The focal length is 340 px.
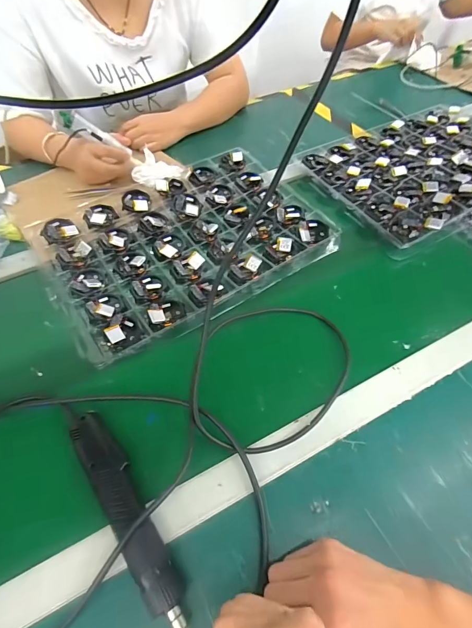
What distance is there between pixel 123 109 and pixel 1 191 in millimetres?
340

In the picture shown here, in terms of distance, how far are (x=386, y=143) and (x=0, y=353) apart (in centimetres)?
86.8

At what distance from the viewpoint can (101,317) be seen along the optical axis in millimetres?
470

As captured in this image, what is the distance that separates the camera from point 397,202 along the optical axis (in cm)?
59.6

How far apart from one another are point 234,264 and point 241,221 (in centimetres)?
11.0

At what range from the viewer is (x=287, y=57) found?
132.7 centimetres

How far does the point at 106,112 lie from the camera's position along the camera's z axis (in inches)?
30.50

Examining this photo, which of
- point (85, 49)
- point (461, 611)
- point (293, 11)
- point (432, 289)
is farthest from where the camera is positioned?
point (293, 11)

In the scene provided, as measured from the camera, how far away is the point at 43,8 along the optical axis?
2.103 ft

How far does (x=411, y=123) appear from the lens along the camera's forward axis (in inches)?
31.27

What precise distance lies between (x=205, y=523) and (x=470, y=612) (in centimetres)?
22.2

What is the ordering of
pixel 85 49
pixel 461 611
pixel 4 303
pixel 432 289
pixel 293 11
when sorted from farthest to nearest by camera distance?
pixel 293 11 → pixel 85 49 → pixel 4 303 → pixel 432 289 → pixel 461 611

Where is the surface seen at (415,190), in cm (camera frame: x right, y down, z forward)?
(31.6, -21.9, 62.5)

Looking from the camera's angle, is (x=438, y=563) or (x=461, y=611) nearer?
(x=461, y=611)

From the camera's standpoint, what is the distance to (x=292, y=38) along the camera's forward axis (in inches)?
50.39

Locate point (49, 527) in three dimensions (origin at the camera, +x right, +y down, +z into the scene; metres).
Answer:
(-0.234, 0.269, 0.415)

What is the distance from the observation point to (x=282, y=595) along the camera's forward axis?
10.39 inches

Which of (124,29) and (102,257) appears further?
(124,29)

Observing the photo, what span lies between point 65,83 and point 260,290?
0.64 m

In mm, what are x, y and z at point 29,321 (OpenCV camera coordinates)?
(-409, 15, 661)

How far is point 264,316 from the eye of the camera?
1.708 feet

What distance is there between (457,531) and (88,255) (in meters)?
0.57

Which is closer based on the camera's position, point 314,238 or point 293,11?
point 314,238
